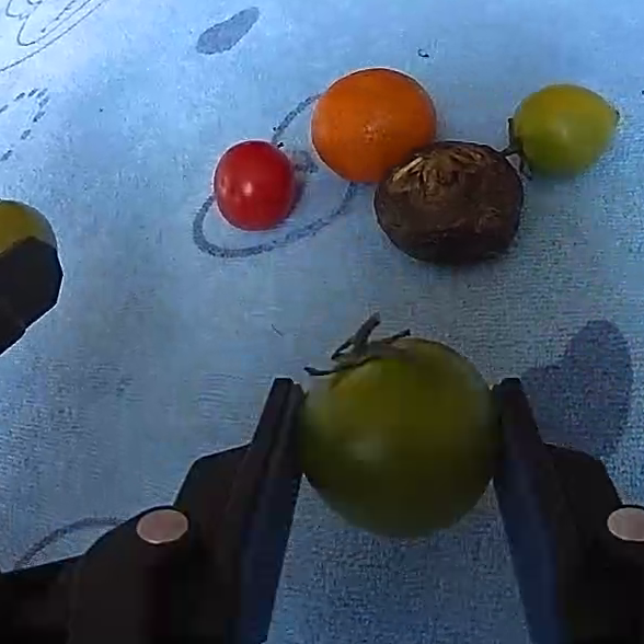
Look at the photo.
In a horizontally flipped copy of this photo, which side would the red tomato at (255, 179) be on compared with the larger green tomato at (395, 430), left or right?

Right.

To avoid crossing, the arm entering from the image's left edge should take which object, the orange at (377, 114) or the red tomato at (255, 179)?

The red tomato.

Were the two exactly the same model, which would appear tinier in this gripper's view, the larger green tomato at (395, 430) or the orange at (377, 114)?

The orange.

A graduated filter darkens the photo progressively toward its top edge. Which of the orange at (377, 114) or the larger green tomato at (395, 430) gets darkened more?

The orange.

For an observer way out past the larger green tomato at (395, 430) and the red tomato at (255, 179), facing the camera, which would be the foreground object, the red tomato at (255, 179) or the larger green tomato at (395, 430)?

The red tomato.

